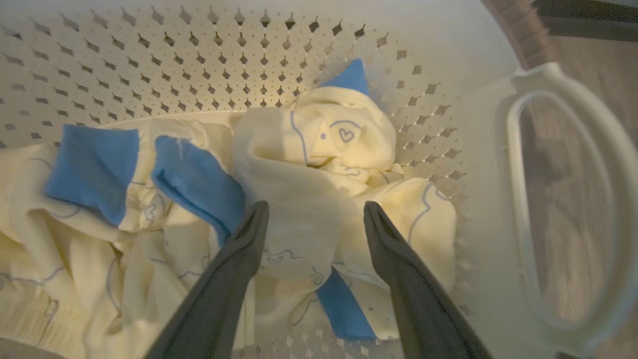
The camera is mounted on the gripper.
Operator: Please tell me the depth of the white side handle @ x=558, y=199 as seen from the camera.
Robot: around 13.5in
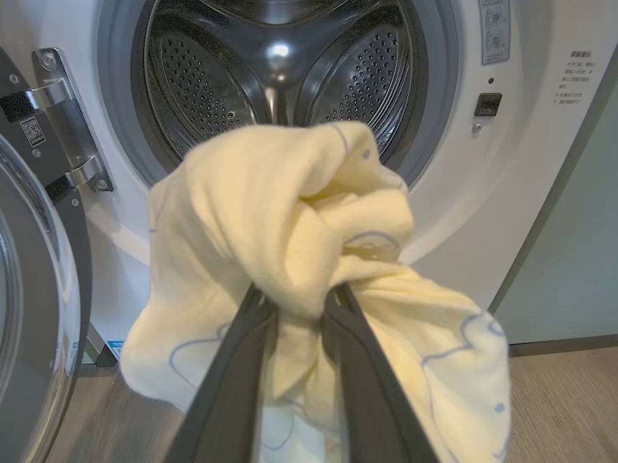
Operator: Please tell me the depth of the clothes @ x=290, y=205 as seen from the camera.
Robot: around 3.1in
